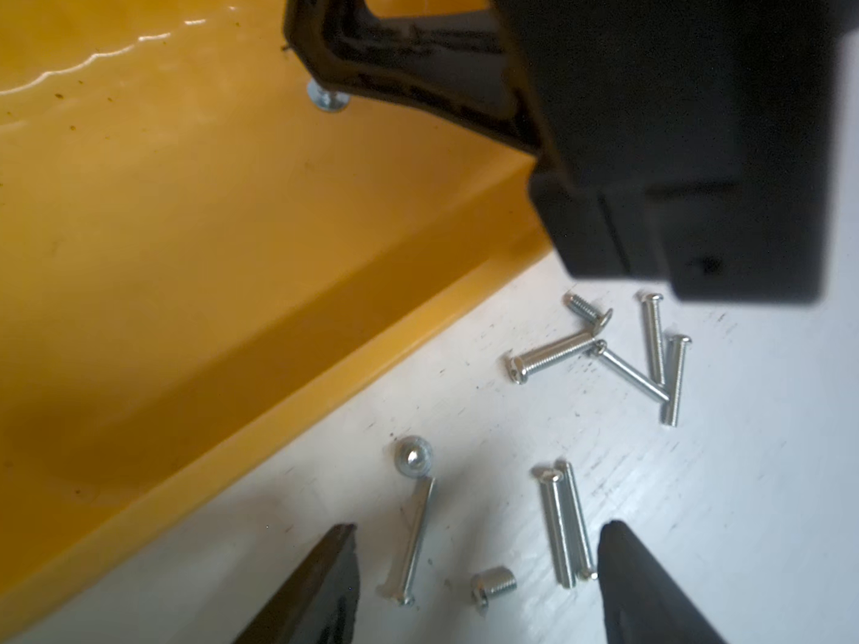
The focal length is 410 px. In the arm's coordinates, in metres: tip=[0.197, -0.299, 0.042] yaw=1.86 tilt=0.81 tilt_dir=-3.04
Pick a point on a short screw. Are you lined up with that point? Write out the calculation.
Short screw: at (493, 587)
Where the gripper would land if it went straight down: (461, 518)
Error right in the picture ~ 0.009 m
Error up in the picture ~ -0.017 m
Picture right, in the arm's axes = (cos(yaw), sin(yaw)) = (cos(1.86), sin(1.86)) = (-0.285, 0.958)
Picture up, in the arm's axes = (-sin(yaw), cos(yaw)) = (-0.958, -0.285)
Move = error right * picture right + error up * picture up = 0.009 * (-0.285, 0.958) + (-0.017) * (-0.958, -0.285) = (0.014, 0.013) m
New position = tip + move = (0.197, -0.299) + (0.014, 0.013) = (0.211, -0.286) m
Distance to move = sqrt(0.014**2 + 0.013**2) = 0.019 m
Lined up (within 0.02 m)? 0.019 < 0.02, so yes
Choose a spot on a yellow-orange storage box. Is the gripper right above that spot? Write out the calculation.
Yellow-orange storage box: at (95, 234)
Where the gripper would land if it went straight down: (461, 518)
Error right in the picture ~ -0.117 m
Error up in the picture ~ 0.080 m
Picture right, in the arm's axes = (cos(yaw), sin(yaw)) = (cos(1.86), sin(1.86)) = (-0.285, 0.958)
Picture up, in the arm's axes = (-sin(yaw), cos(yaw)) = (-0.958, -0.285)
Move = error right * picture right + error up * picture up = -0.117 * (-0.285, 0.958) + 0.080 * (-0.958, -0.285) = (-0.043, -0.135) m
New position = tip + move = (0.197, -0.299) + (-0.043, -0.135) = (0.154, -0.434) m
Distance to move = sqrt((-0.043)**2 + (-0.135)**2) = 0.142 m
Lined up (within 0.02 m)? 0.142 >= 0.02, so no
